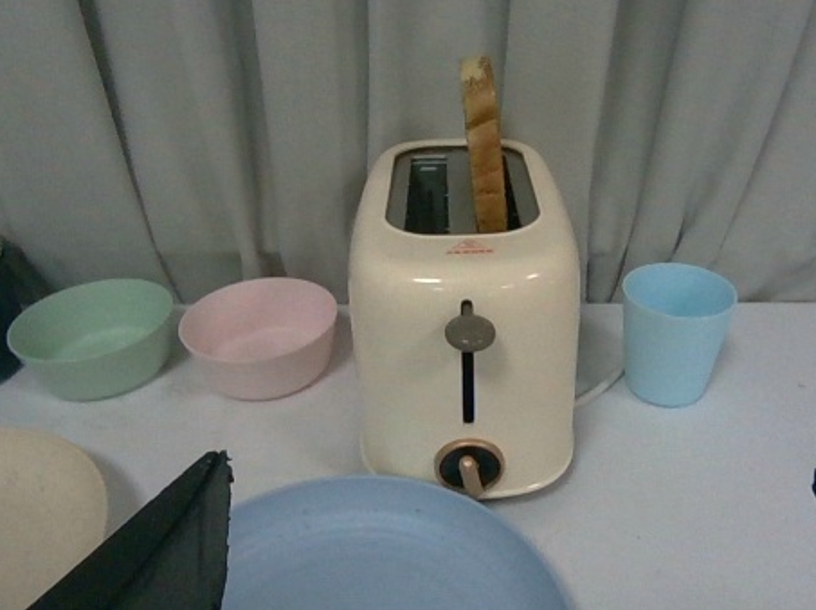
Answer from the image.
Along where the gripper points, the separation between its tips and the cream toaster is 23 cm.
The sideways correction needed to align the end effector with the blue cup is 15 cm to the right.
To aim the arm at the blue plate seen at (382, 596), jog it 4 cm to the left and 25 cm down.
Counting only the direction the gripper points, the blue cup is ahead of the jaw tips by 32 cm.
Looking down the gripper's axis, the fingertips are behind the blue plate seen at (382, 596) by 17 cm.
